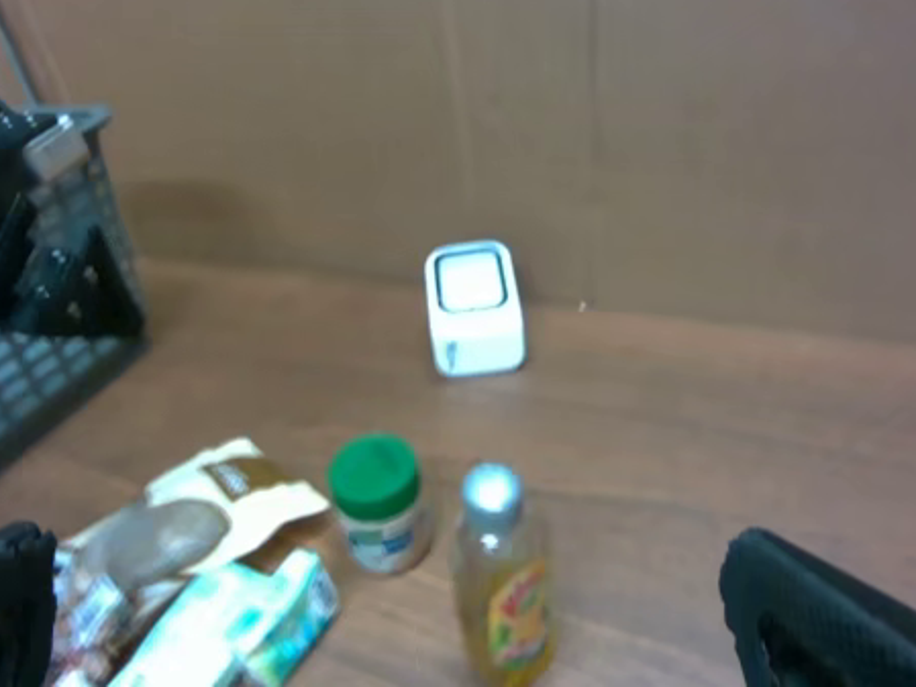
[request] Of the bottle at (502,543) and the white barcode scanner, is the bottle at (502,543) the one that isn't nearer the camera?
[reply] no
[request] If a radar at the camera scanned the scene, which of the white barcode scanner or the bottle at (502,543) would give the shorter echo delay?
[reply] the bottle
